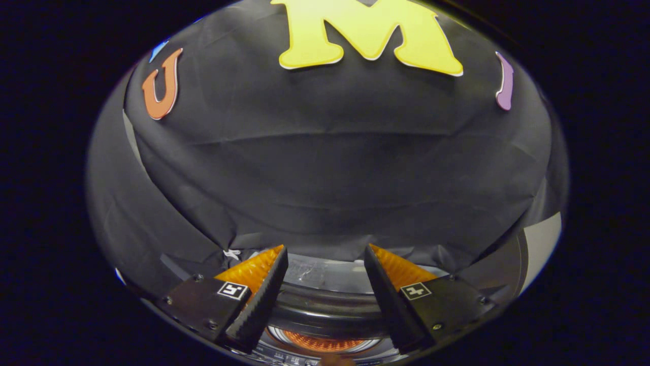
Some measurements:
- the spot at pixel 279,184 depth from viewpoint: 43.0 cm
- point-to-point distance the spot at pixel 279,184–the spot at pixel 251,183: 9.3 cm
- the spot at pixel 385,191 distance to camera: 39.9 cm
